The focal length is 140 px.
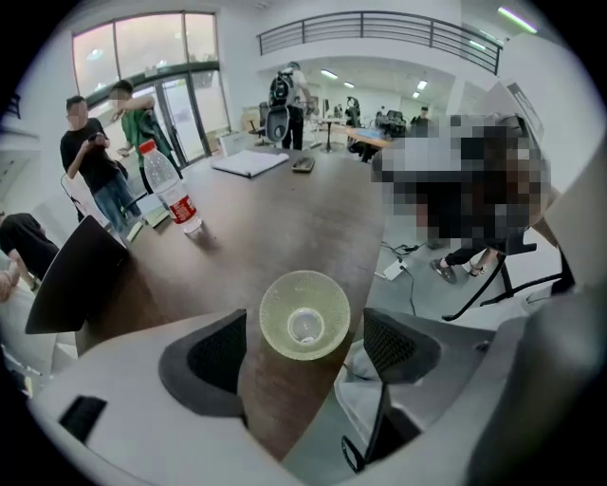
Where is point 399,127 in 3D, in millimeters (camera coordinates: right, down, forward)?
(858, -1032, 966)

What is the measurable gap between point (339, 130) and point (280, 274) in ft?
14.425

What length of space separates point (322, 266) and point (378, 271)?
1013mm

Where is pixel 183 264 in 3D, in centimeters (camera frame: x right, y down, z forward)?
(-25.9, 5.1, 24.9)

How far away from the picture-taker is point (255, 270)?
246 mm

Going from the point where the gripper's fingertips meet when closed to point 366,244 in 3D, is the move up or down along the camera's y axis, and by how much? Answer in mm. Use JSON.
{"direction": "up", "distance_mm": 45}

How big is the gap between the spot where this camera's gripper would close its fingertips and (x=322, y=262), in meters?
0.148

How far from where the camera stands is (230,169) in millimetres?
519

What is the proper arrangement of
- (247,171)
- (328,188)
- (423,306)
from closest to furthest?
(328,188), (247,171), (423,306)

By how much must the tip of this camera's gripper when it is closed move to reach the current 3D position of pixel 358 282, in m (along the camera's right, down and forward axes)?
(0.082, 0.017, 0.119)

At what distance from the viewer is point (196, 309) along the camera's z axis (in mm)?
193

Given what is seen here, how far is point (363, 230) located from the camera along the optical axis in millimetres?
308

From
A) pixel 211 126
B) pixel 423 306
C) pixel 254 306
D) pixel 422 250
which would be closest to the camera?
pixel 254 306

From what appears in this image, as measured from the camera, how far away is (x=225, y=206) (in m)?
0.373

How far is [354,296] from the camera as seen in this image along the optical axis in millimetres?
213

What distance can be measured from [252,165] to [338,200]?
15.51 inches

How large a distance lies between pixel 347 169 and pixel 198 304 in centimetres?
61.9

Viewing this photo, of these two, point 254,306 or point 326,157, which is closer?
point 254,306

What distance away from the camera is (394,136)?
1.025 meters

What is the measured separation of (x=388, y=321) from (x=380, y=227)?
29.8 centimetres

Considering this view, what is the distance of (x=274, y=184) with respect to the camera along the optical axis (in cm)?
44.3

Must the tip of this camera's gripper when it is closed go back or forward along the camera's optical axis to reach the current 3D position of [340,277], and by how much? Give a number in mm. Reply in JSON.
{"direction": "forward", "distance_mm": 126}

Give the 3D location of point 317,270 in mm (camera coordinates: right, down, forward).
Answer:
(20, 51, 246)

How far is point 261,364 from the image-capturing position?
0.498ft

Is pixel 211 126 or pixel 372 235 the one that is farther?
pixel 211 126

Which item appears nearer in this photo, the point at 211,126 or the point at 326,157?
the point at 326,157

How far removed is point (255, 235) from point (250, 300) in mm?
139
